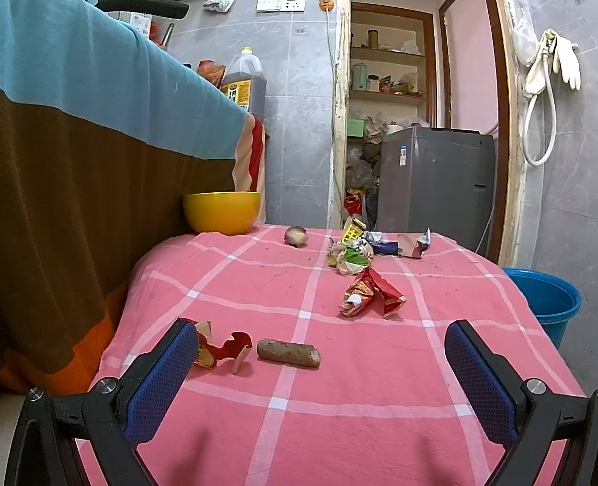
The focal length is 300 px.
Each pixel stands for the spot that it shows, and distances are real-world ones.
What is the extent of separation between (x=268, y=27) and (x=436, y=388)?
3.556 feet

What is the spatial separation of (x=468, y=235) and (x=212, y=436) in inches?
58.88

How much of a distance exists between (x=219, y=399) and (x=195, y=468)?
4.9 centimetres

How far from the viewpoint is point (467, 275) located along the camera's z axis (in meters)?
0.311

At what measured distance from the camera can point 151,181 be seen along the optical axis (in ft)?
1.064

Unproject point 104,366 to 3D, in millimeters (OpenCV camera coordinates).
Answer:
(-152, 95, 177)

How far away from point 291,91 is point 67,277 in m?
0.884

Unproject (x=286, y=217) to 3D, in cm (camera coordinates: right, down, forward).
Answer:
(-4.0, -8.2, 96.7)

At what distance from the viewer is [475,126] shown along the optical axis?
4.723 feet

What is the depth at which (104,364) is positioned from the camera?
0.179m

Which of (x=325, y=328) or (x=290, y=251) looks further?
(x=290, y=251)

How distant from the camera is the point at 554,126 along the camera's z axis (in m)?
0.685

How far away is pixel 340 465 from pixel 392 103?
2.394 m

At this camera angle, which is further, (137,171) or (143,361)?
(137,171)

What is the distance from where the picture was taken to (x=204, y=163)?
49.3cm

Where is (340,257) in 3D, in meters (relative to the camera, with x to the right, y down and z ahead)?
(0.045, 0.016, 0.318)

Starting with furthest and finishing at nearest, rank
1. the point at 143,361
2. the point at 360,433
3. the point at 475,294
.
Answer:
the point at 475,294 > the point at 360,433 > the point at 143,361

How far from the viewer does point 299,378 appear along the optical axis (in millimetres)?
168

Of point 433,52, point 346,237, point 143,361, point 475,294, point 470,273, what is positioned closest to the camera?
point 143,361

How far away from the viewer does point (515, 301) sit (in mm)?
251

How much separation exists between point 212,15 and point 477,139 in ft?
4.316

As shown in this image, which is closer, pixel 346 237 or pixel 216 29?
pixel 346 237

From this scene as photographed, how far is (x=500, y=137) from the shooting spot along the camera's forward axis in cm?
94.3
